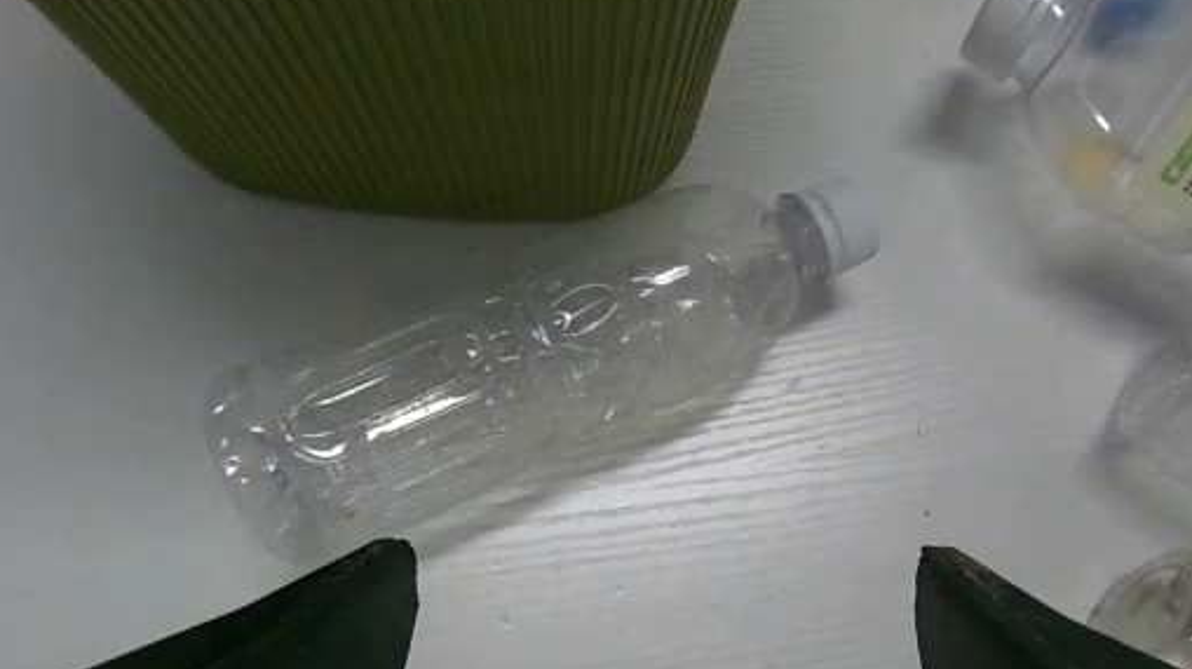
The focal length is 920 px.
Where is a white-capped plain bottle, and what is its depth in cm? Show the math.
Pixel: (454, 411)
Endpoints: (233, 494), (876, 230)
Size in pixels = √((876 - 233)² + (494 - 230)²) = 695 px
Actual size ≈ 22.6 cm
Distance = focal length × actual size / size in pixels = 920 × 22.6 / 695 = 29.9 cm
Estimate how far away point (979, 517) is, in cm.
32.4
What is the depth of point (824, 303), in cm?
33.4
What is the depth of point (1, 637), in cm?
28.3
